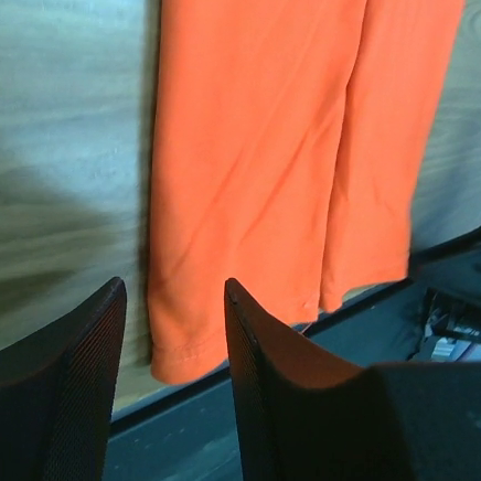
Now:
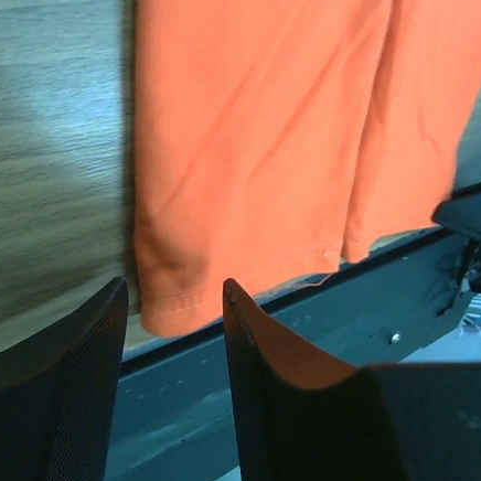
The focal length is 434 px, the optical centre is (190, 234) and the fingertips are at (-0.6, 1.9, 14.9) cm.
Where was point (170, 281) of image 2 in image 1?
[179, 333]
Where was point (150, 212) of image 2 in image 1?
[163, 275]
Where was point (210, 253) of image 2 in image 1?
[211, 307]
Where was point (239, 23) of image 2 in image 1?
[231, 121]
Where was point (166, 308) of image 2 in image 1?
[175, 357]
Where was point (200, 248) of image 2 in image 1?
[203, 304]
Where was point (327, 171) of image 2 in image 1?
[303, 234]
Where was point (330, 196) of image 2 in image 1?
[307, 255]
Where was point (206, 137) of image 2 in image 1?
[207, 210]
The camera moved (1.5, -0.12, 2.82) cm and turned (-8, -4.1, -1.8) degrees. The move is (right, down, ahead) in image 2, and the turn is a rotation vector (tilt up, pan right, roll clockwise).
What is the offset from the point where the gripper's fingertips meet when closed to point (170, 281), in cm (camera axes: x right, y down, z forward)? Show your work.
Same point in image 1: (179, 333)
Lens distortion: small
Corrected for the turn = (179, 333) rotated by (8, 4.1, 1.8) degrees = (208, 271)
Parallax in x = 208 - 170 = 38 px
Pixels from centre = 208 - 190 = 18 px
Depth = (focal length * move right - pixels from centre * move ahead) / parallax = (434 * 1.5 - 18 * 2.82) / 38 = (651 - 50.76) / 38 = 600.24 / 38 = 15.8 cm
Right of the camera = (x - centre x) * depth / focal length = (170 - 190) * 15.8 / 434 = -0.7 cm
Down from the camera = (y - centre y) * depth / focal length = (281 - 234) * 15.8 / 434 = 1.7 cm
Offset = (right, down, depth) - fingertips = (-0.7, 1.7, 15.8) - (-0.6, 1.9, 14.9) = (-0.1, -0.2, 0.9) cm
Between the fingers? maybe
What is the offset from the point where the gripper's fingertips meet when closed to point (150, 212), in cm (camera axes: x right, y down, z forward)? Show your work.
Same point in image 1: (163, 275)
Lens distortion: small
Corrected for the turn = (163, 275) rotated by (8, 4.1, 1.8) degrees = (194, 214)
Parallax in x = 194 - 150 = 44 px
Pixels from centre = 194 - 190 = 4 px
Depth = (focal length * move right - pixels from centre * move ahead) / parallax = (434 * 1.5 - 4 * 2.82) / 44 = (651 - 11.28) / 44 = 639.72 / 44 = 14.5 cm
Right of the camera = (x - centre x) * depth / focal length = (150 - 190) * 14.5 / 434 = -1.3 cm
Down from the camera = (y - centre y) * depth / focal length = (212 - 234) * 14.5 / 434 = -0.7 cm
Offset = (right, down, depth) - fingertips = (-1.3, -0.7, 14.5) - (-0.6, 1.9, 14.9) = (-0.7, -2.6, -0.4) cm
Between the fingers? no
